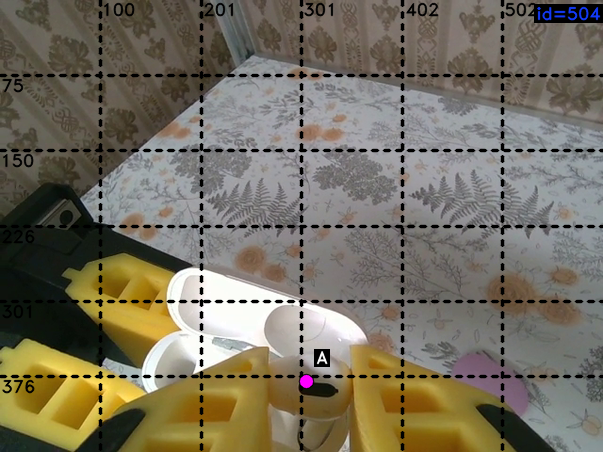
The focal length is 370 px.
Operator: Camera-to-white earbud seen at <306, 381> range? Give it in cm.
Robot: 7.9 centimeters
